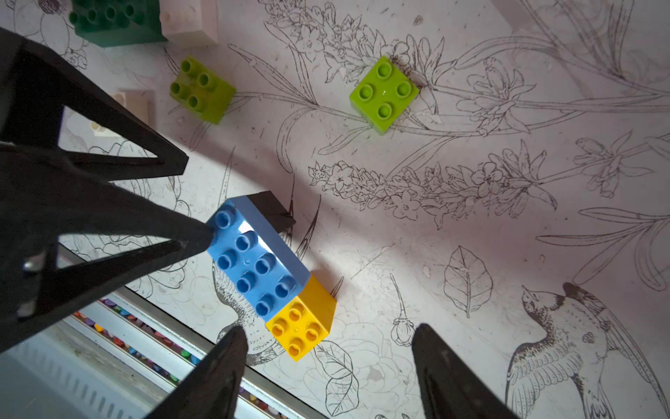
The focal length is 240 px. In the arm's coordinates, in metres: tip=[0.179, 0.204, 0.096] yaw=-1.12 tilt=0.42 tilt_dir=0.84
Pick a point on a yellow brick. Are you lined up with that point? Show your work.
Yellow brick: pixel (298, 326)
Where the gripper would land: (349, 265)
Gap right in the picture ≈ -0.029 m
Gap up in the picture ≈ -0.028 m
Picture right, in the arm's axes = (cos(yaw), sin(yaw)) = (cos(-1.12), sin(-1.12)) = (0.436, -0.900)
Picture up, in the arm's axes = (-sin(yaw), cos(yaw)) = (0.900, 0.436)
Move = gap right * picture right + gap up * picture up = -0.029 * (0.436, -0.900) + (-0.028) * (0.900, 0.436) = (-0.038, 0.014) m
Target = tip + move = (0.179, 0.204) + (-0.038, 0.014) = (0.141, 0.218) m
Length of the move = sqrt((-0.038)^2 + 0.014^2) = 0.040 m
Lined up (within 0.02 m)? 0.040 >= 0.02, so no
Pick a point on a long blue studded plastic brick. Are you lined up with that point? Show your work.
Long blue studded plastic brick: pixel (250, 252)
Where the gripper would land: (349, 265)
Gap right in the picture ≈ -0.051 m
Gap up in the picture ≈ 0.023 m
Picture right, in the arm's axes = (cos(yaw), sin(yaw)) = (cos(-1.12), sin(-1.12)) = (0.436, -0.900)
Picture up, in the arm's axes = (-sin(yaw), cos(yaw)) = (0.900, 0.436)
Move = gap right * picture right + gap up * picture up = -0.051 * (0.436, -0.900) + 0.023 * (0.900, 0.436) = (-0.002, 0.056) m
Target = tip + move = (0.179, 0.204) + (-0.002, 0.056) = (0.177, 0.260) m
Length of the move = sqrt((-0.002)^2 + 0.056^2) = 0.056 m
Lined up (within 0.02 m)? 0.056 >= 0.02, so no
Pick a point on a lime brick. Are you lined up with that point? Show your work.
Lime brick: pixel (385, 93)
Where the gripper would land: (349, 265)
Gap right in the picture ≈ 0.022 m
Gap up in the picture ≈ 0.112 m
Picture right, in the arm's axes = (cos(yaw), sin(yaw)) = (cos(-1.12), sin(-1.12)) = (0.436, -0.900)
Picture up, in the arm's axes = (-sin(yaw), cos(yaw)) = (0.900, 0.436)
Move = gap right * picture right + gap up * picture up = 0.022 * (0.436, -0.900) + 0.112 * (0.900, 0.436) = (0.110, 0.029) m
Target = tip + move = (0.179, 0.204) + (0.110, 0.029) = (0.289, 0.233) m
Length of the move = sqrt(0.110^2 + 0.029^2) = 0.114 m
Lined up (within 0.02 m)? 0.114 >= 0.02, so no
